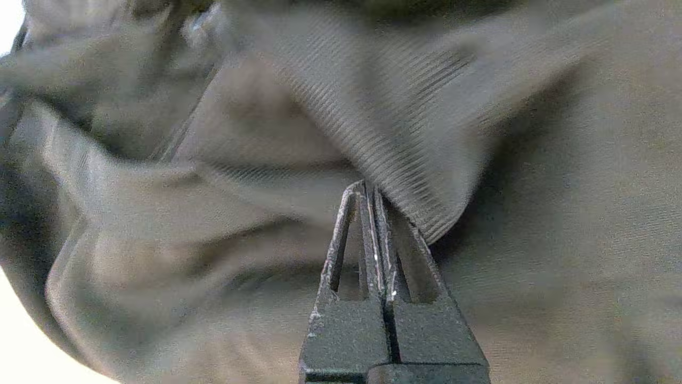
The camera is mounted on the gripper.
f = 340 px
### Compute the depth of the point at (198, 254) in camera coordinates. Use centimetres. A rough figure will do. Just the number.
16

